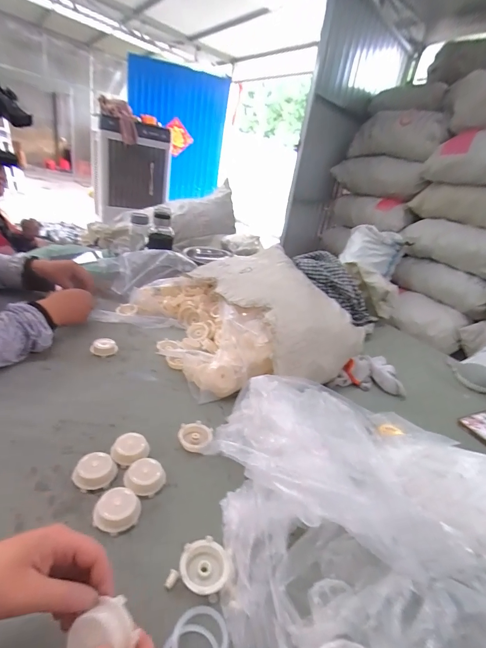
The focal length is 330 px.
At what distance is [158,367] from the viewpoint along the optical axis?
724 mm

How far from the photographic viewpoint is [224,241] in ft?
4.94

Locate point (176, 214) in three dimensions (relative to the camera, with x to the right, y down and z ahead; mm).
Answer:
(-401, -657, 2017)

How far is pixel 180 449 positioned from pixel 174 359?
24.2 centimetres

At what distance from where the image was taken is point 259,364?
64.0 cm

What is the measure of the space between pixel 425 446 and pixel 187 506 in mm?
355

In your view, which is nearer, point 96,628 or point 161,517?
point 96,628

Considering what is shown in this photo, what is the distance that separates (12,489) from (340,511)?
1.328 feet

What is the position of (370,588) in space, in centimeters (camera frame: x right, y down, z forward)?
(12.2, 25.2, 31.7)

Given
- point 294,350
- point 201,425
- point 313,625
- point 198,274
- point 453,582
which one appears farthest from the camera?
point 198,274

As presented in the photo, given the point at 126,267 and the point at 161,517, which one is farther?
the point at 126,267

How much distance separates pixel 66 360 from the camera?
2.255 ft

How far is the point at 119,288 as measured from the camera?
977 mm

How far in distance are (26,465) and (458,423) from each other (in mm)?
799

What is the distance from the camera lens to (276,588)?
34.0cm

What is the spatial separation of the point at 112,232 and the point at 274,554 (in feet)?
5.68

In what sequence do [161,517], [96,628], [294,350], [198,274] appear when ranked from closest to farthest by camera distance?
[96,628] → [161,517] → [294,350] → [198,274]

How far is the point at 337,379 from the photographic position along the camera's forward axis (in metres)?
0.77

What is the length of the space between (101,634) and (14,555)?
0.09m

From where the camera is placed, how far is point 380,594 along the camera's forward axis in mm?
309

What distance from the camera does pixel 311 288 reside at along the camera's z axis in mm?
882

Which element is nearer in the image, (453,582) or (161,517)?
(453,582)

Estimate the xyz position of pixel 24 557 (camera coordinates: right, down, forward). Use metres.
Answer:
(-0.169, 0.180, 0.256)
